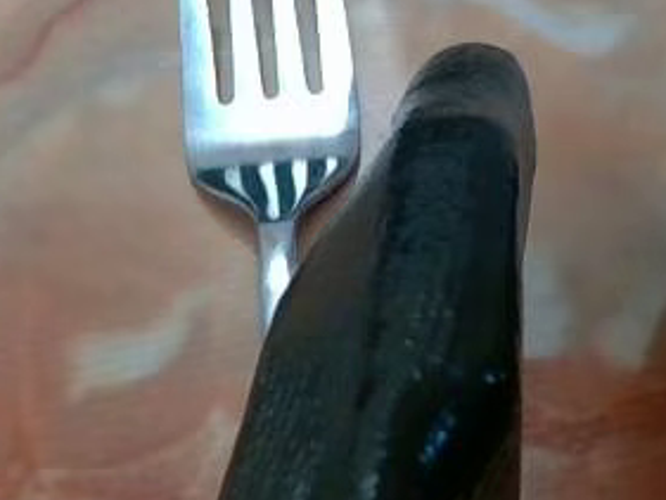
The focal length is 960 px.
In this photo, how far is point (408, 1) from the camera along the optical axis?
0.148 meters

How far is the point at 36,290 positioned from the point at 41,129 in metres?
0.026

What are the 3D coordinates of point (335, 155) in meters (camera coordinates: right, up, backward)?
(0.001, 0.013, -0.130)

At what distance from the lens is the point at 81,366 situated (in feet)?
0.393

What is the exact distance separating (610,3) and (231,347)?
0.080m

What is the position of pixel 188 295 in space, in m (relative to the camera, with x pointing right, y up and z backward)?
(-0.017, -0.005, -0.123)

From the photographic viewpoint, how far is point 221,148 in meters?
0.132

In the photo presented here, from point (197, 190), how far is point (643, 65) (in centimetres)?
6.8

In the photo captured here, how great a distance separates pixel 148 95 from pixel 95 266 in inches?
1.11

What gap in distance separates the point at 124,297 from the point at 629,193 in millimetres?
67

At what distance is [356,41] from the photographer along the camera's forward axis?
0.143 metres

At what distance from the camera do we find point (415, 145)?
0.084 m

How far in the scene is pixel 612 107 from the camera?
13.4cm

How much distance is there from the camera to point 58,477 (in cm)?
11.3

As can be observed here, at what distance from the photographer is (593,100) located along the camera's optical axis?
135mm

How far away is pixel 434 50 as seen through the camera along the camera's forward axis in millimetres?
142

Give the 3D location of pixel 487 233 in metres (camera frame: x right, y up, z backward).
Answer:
(0.011, 0.001, -0.070)
